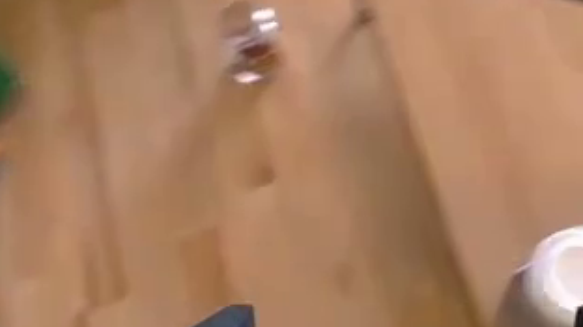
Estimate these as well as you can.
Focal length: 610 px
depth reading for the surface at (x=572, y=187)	377 millimeters
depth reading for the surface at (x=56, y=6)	614 millimeters
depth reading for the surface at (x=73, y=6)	610 millimeters
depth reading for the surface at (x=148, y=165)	507 millimeters
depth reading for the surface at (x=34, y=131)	547 millimeters
